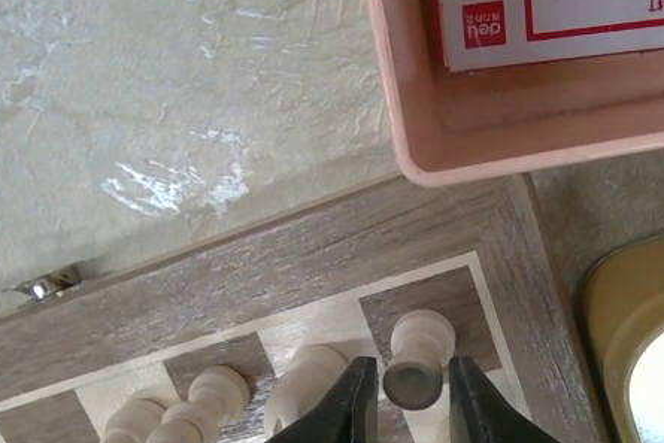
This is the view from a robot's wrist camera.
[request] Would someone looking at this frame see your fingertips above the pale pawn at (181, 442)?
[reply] yes
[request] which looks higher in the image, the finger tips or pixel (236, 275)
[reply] pixel (236, 275)
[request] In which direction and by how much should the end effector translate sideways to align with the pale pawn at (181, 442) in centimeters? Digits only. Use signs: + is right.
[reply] -5.4
